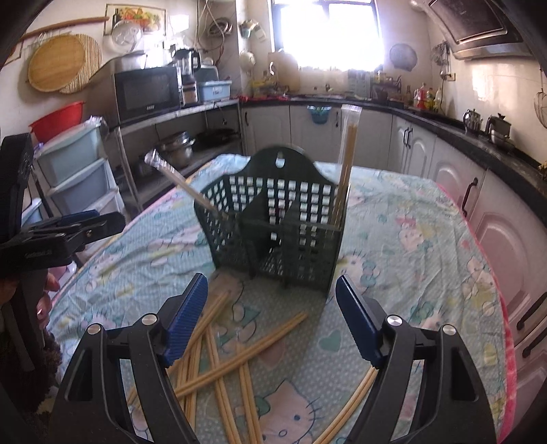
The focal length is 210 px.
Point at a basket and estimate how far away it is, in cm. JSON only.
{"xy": [276, 232], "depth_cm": 22.4}
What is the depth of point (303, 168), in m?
0.247
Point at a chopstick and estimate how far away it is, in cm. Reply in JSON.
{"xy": [204, 379], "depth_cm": 16.5}
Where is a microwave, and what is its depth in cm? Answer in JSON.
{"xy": [126, 97], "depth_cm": 64.9}
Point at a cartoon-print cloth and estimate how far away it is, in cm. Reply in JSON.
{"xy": [409, 252], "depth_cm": 29.6}
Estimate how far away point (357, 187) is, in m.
0.480
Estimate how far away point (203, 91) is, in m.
1.197
